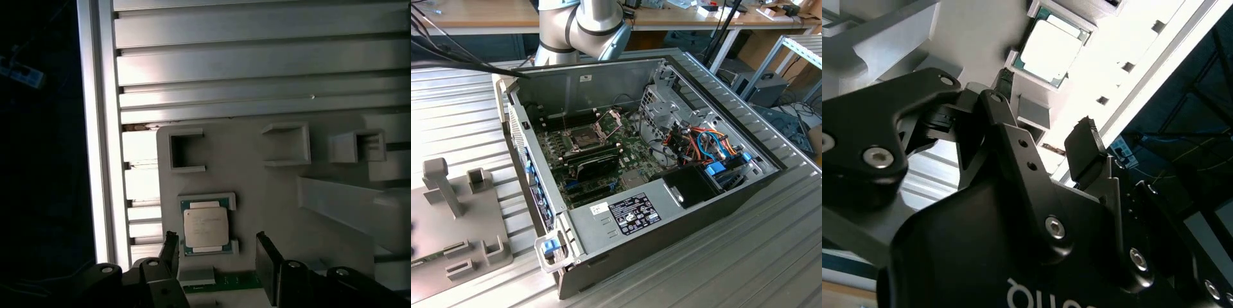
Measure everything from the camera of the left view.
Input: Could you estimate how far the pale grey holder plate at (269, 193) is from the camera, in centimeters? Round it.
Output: 26
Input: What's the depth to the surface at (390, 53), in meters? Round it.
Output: 0.27
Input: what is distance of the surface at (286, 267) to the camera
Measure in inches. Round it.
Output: 4
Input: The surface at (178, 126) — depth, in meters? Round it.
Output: 0.27
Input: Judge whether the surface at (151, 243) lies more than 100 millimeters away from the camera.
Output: Yes.
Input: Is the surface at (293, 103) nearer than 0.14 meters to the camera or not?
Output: No.
